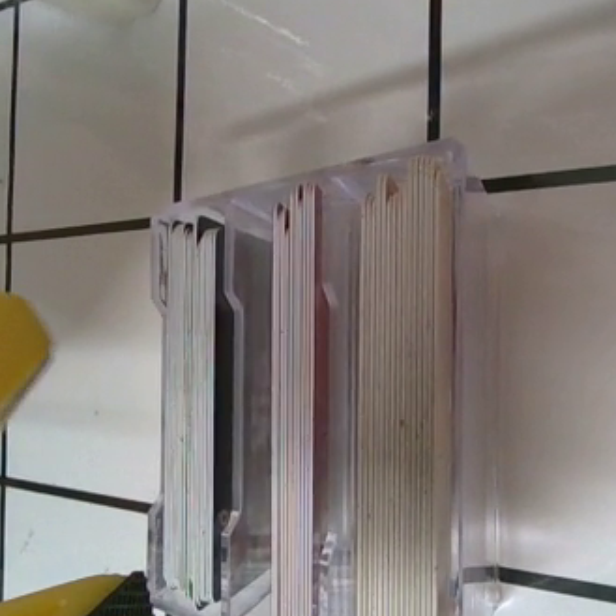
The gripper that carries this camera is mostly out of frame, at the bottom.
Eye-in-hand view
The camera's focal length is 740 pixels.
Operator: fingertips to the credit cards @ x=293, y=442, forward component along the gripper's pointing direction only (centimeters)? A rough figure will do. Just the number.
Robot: 6
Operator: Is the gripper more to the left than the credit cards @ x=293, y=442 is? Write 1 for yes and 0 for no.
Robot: 0
